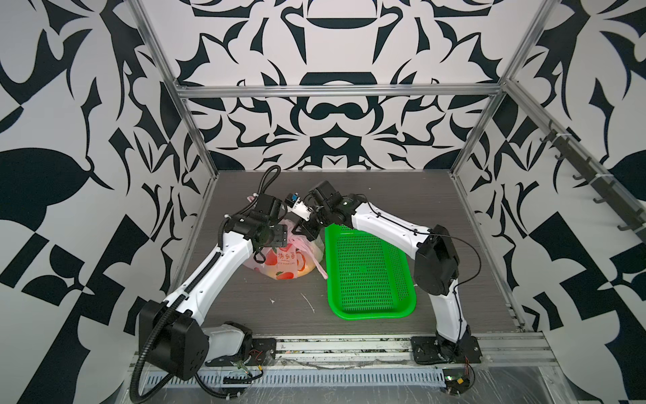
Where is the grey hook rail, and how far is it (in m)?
(610, 191), 0.560 m
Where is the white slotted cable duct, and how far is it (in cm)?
(402, 376), 71.8 cm
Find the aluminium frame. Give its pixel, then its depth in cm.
(520, 348), 77.8 cm
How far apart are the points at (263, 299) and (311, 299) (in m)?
0.162
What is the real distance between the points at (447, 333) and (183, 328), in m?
0.598
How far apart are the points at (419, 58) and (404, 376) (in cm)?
100.8
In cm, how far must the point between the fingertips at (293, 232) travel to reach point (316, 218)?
13.3
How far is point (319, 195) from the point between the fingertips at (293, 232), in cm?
20.3
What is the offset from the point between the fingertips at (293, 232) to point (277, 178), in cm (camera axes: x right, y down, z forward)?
-2.9, -16.8, -12.4
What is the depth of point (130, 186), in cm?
74.8
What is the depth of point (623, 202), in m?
0.550
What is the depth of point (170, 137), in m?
0.952
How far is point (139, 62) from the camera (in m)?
0.796
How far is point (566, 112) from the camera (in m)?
0.716
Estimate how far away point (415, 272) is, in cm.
54.8
